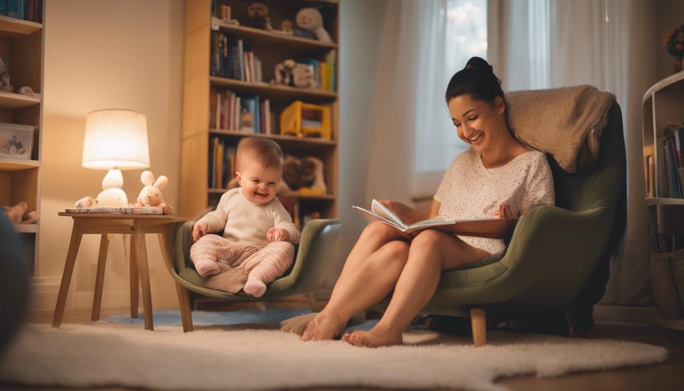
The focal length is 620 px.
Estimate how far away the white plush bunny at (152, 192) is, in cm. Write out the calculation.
Endpoints: (164, 175), (164, 213)
True size ≈ 18.0 cm
Size in the image = 213 - 175 = 38 px
Distance = focal length × true size / size in the image = 620 × 18.0 / 38 = 293.7 cm
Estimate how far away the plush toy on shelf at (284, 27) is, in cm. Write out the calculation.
Endpoints: (272, 29), (294, 29)
True size ≈ 13.6 cm
Size in the image = 294 - 272 = 22 px
Distance = focal length × true size / size in the image = 620 × 13.6 / 22 = 383.3 cm
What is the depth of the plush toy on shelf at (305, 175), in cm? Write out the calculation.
Endpoints: (282, 177), (325, 176)
True size ≈ 26.2 cm
Size in the image = √((325 - 282)² + (177 - 176)²) = 43 px
Distance = focal length × true size / size in the image = 620 × 26.2 / 43 = 377.8 cm
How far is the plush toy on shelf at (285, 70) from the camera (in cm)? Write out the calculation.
Endpoints: (287, 59), (287, 85)
True size ≈ 16.4 cm
Size in the image = 85 - 59 = 26 px
Distance = focal length × true size / size in the image = 620 × 16.4 / 26 = 391.1 cm
